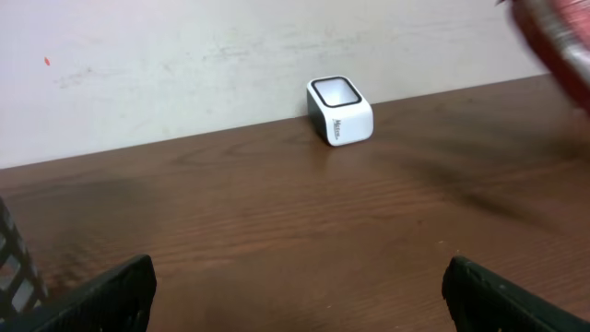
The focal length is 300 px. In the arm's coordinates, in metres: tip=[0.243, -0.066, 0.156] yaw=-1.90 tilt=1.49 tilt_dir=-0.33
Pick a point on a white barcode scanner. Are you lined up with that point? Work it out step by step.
White barcode scanner: at (338, 109)
Where the gripper would land, going straight down: below the image
Error right in the image ≈ 0.064 m
Error up in the image ≈ 0.411 m
Image right, in the arm's axes = (cos(yaw), sin(yaw)) = (cos(-1.90), sin(-1.90)) = (-0.323, -0.946)
Image up, in the arm's axes = (-sin(yaw), cos(yaw)) = (0.946, -0.323)
Move = error right · image right + error up · image up = 0.064 · (-0.323, -0.946) + 0.411 · (0.946, -0.323) = (0.368, -0.193) m
Goal = tip + move = (0.243, -0.066) + (0.368, -0.193) = (0.611, -0.259) m
Distance to move = √(0.368² + (-0.193)²) = 0.416 m
Lined up (within 0.02 m)? 0.416 ≥ 0.02, so no
